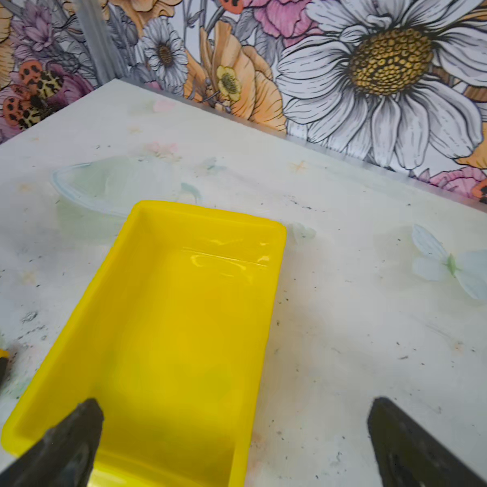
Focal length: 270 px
The distance separating the pale butterfly located at column 436, row 264 from the fingertips is 363 mm.
